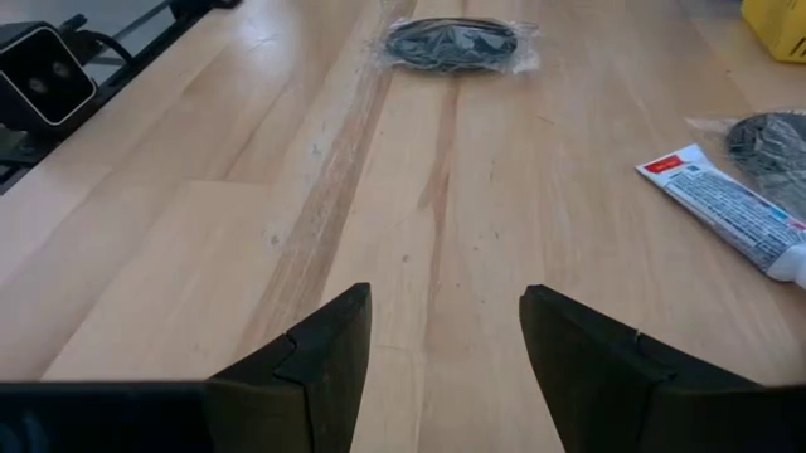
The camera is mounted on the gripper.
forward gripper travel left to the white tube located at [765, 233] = 64 mm
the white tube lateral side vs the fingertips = Right
